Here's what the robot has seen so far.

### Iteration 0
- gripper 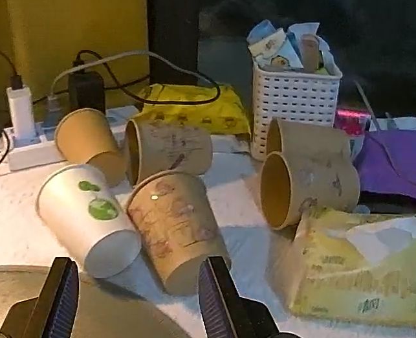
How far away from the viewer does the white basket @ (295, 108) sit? ~44.4cm
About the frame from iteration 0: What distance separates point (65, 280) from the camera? ~10.2cm

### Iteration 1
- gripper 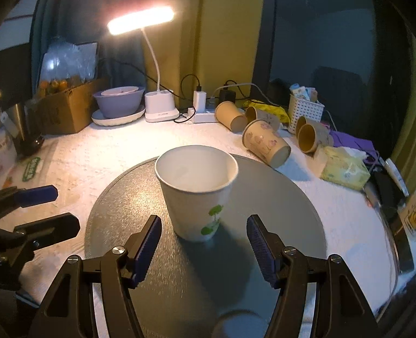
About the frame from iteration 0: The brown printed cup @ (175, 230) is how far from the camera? ~28.9cm
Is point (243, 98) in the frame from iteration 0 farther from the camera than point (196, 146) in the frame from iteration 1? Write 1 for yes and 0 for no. 1
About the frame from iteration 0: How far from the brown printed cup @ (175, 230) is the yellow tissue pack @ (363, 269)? ~14.0cm
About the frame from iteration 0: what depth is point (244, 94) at ~56.8cm
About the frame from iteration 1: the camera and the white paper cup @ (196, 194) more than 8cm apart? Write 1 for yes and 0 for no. 1
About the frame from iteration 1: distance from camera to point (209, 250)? ~15.9cm
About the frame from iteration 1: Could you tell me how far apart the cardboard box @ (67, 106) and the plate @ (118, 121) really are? ~16.1cm
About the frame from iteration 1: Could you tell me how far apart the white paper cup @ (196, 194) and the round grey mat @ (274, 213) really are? ~13.9cm
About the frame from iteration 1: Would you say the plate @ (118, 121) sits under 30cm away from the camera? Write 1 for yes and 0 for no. 0
